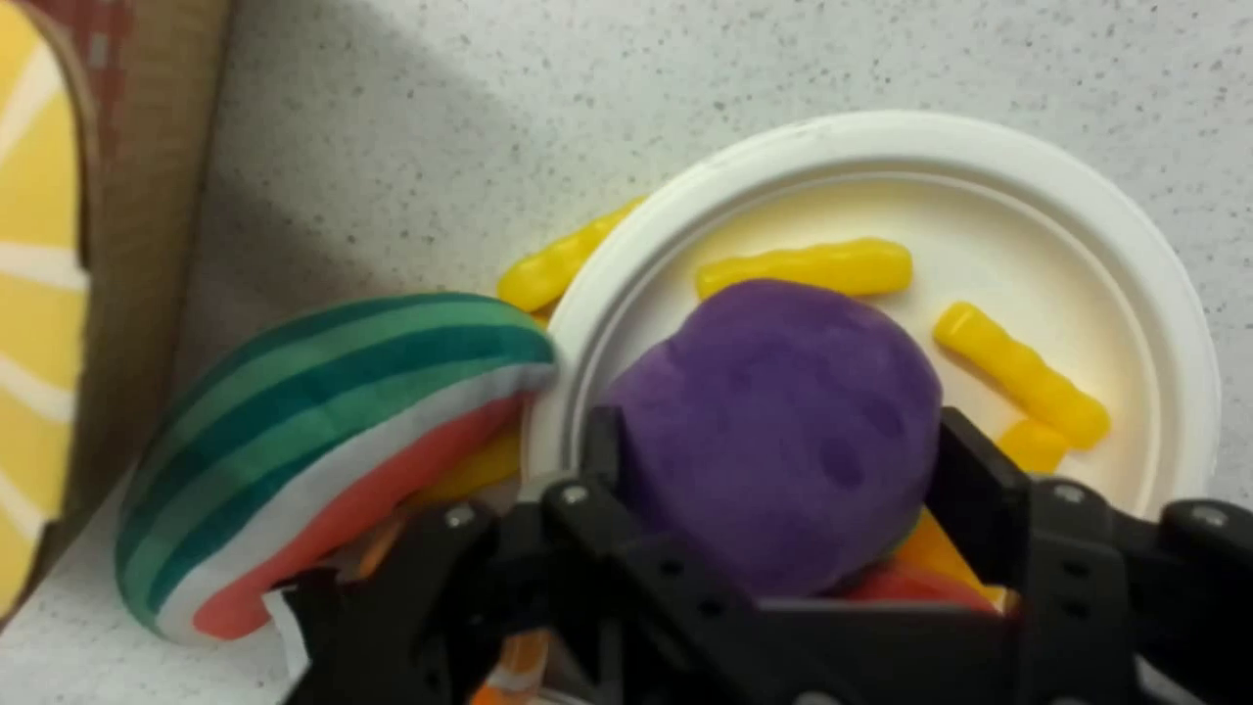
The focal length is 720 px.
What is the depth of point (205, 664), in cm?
22.9
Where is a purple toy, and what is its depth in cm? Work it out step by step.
Position in the image: (780, 402)
Edges: (684, 323), (883, 551)
Size in the image = sqrt((883 - 684)^2 + (551 - 323)^2) = 303 px
Real size ≈ 6.2 cm
Distance from the camera = focal length * real size / size in the image = 720 * 6.2 / 303 = 14.7 cm
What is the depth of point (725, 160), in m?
0.167
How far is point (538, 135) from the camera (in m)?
0.185
